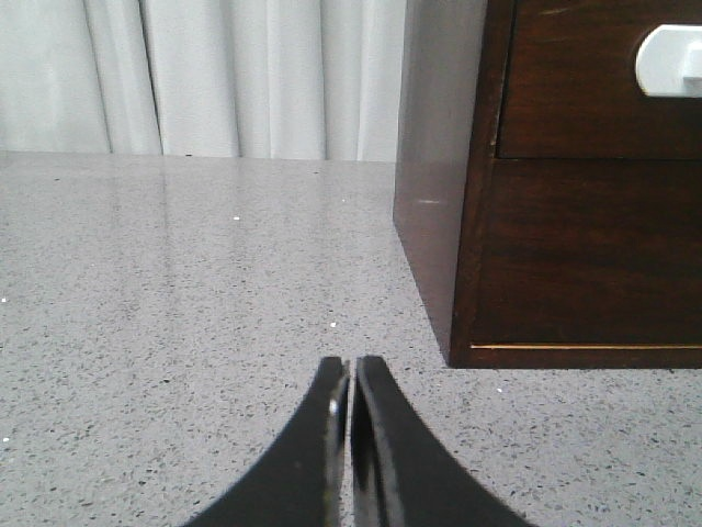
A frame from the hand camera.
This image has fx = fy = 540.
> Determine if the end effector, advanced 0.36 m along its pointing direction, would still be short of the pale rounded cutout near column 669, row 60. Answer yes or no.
no
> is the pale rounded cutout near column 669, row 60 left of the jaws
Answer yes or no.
no
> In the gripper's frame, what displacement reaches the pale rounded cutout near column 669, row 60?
right: 0.140 m / up: 0.062 m / forward: 0.149 m
